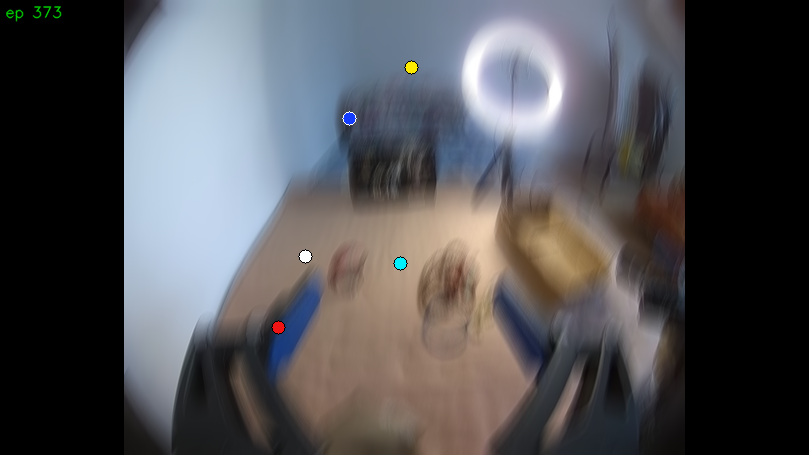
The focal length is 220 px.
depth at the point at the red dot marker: 0.068 m.
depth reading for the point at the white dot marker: 0.424 m.
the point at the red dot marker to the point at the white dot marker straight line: 0.393 m.
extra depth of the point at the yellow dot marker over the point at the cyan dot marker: 0.887 m.
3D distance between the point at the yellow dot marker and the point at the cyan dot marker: 1.501 m.
